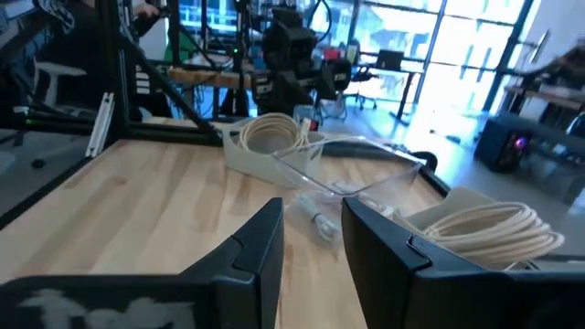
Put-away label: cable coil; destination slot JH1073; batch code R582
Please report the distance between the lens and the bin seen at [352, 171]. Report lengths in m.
About 0.69 m
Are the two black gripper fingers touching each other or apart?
Apart
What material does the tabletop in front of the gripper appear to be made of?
Light-coloured wood
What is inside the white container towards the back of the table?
A coiled pale cable
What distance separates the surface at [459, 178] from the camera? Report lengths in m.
About 2.85 m
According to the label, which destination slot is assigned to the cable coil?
JH1073
